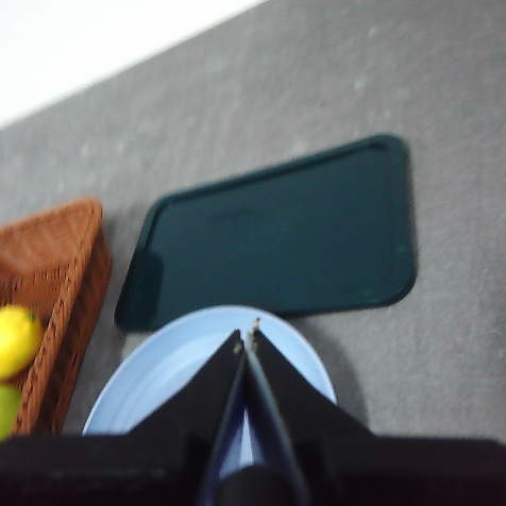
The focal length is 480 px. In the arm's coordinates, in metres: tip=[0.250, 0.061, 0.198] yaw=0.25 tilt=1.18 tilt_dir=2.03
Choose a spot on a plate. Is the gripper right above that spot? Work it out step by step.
Plate: at (175, 368)
Where the gripper would land: below the picture
Error right in the picture ≈ -0.149 m
Error up in the picture ≈ 0.126 m
Picture right, in the arm's axes = (cos(yaw), sin(yaw)) = (cos(0.25), sin(0.25)) = (0.969, 0.247)
Picture up, in the arm's axes = (-sin(yaw), cos(yaw)) = (-0.247, 0.969)
Move = error right × picture right + error up × picture up = -0.149 × (0.969, 0.247) + 0.126 × (-0.247, 0.969) = (-0.176, 0.085) m
Target = tip + move = (0.250, 0.061) + (-0.176, 0.085) = (0.074, 0.146) m
Distance to move = √((-0.176)² + 0.085²) = 0.195 m
Lined up (within 0.02 m)? 0.195 ≥ 0.02, so no
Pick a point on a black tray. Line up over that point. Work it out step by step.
Black tray: at (270, 235)
Where the gripper would land: below the picture
Error right in the picture ≈ -0.060 m
Error up in the picture ≈ 0.224 m
Picture right, in the arm's axes = (cos(yaw), sin(yaw)) = (cos(0.25), sin(0.25)) = (0.969, 0.247)
Picture up, in the arm's axes = (-sin(yaw), cos(yaw)) = (-0.247, 0.969)
Move = error right × picture right + error up × picture up = -0.060 × (0.969, 0.247) + 0.224 × (-0.247, 0.969) = (-0.113, 0.202) m
Target = tip + move = (0.250, 0.061) + (-0.113, 0.202) = (0.137, 0.263) m
Distance to move = √((-0.113)² + 0.202²) = 0.231 m
Lined up before the move (within 0.02 m)? 0.231 ≥ 0.02, so no
